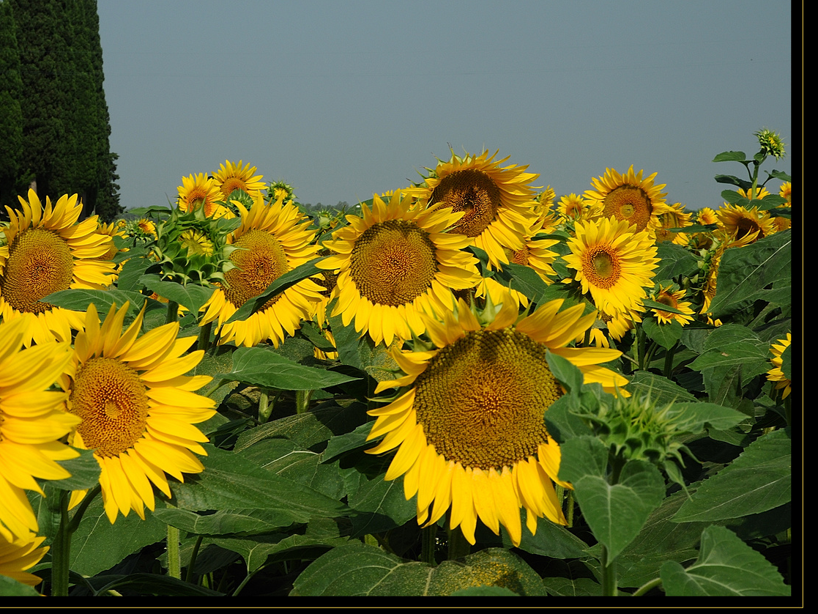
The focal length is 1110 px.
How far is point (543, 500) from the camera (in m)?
1.090
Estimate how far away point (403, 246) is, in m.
1.257
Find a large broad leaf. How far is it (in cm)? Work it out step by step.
Location: (412, 576)
Edge pixels: (296, 580), (536, 574)
Span in the image = sqrt((536 - 296)^2 + (580 - 574)^2) = 240 px
Actual span ≈ 23.5 cm
Distance from the camera = focal length * actual span / span in the image = 1110 * 23.5 / 240 = 108.7 cm
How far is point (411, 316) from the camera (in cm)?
125.9
